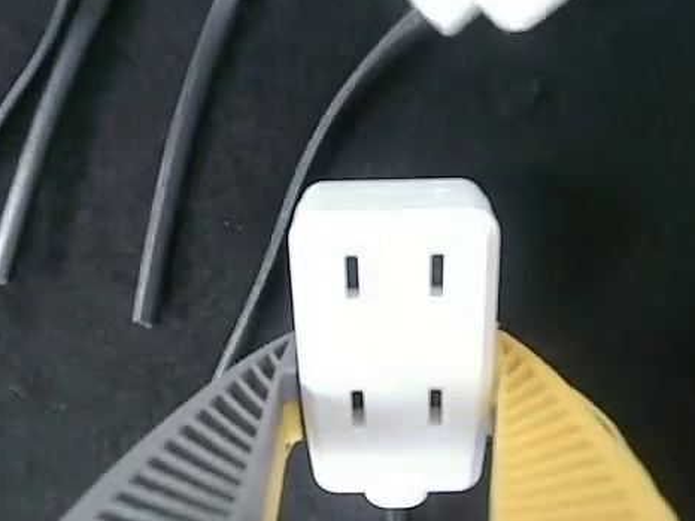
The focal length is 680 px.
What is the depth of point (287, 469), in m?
0.148
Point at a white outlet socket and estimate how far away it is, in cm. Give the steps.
Location: (394, 335)
Endpoints: (393, 179), (393, 508)
Size in the image = 508 - 179 = 329 px
Real size ≈ 5.7 cm
Depth = focal length * real size / size in the image = 680 * 5.7 / 329 = 11.8 cm
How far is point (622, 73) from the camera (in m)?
0.126
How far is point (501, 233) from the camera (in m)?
0.133
